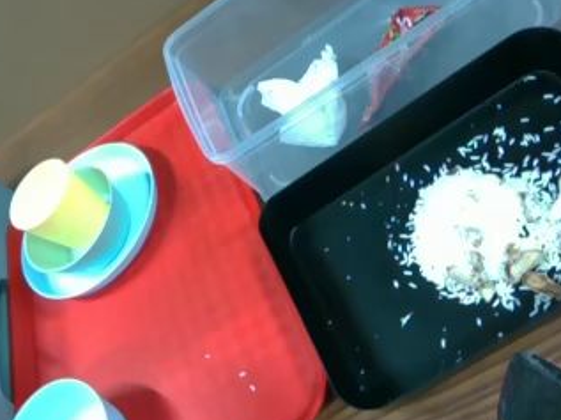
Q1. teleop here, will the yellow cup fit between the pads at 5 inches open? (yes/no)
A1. Yes.

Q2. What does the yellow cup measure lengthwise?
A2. I make the yellow cup about 3.7 inches.

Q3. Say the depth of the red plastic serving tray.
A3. About 19.3 inches from the camera.

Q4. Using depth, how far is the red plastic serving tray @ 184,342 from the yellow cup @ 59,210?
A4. roughly 6.6 inches

